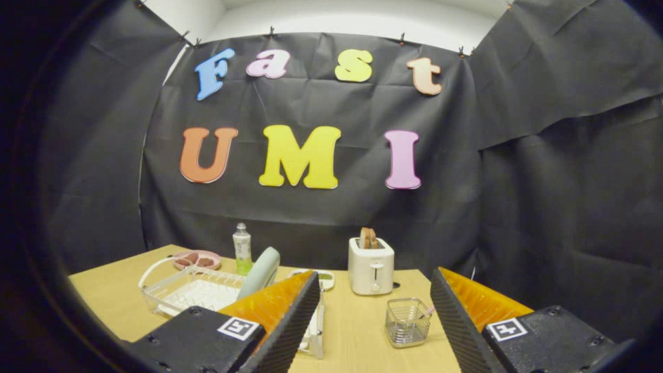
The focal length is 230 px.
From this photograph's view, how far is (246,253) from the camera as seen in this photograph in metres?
0.711

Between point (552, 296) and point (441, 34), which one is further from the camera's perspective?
point (441, 34)

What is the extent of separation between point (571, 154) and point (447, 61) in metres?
0.989

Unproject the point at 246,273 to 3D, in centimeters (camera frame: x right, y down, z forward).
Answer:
(-31.2, 34.0, 69.8)

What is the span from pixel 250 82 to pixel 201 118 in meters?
0.324

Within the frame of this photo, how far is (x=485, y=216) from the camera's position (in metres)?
0.874

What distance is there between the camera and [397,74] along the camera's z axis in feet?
3.346

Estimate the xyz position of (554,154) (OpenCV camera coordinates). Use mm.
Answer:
(692, -122, 444)

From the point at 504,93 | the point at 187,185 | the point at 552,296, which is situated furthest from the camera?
the point at 187,185

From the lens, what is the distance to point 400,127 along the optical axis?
3.285 feet

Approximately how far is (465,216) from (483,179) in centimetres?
23.1

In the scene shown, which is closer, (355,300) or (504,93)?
(355,300)

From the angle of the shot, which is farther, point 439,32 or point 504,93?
point 439,32

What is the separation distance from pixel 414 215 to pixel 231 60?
1378 millimetres

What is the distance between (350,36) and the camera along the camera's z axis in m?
1.027

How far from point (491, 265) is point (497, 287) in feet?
0.430

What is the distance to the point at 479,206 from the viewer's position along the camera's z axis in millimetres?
933

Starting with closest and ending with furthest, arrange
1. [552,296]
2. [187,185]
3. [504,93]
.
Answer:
[552,296] < [504,93] < [187,185]

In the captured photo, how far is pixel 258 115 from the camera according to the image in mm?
996

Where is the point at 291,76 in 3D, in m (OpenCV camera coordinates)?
(-0.235, -0.631, 1.011)

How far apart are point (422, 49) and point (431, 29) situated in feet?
0.887

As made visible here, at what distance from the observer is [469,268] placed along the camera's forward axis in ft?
3.018

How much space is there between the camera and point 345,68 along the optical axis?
1.018 meters
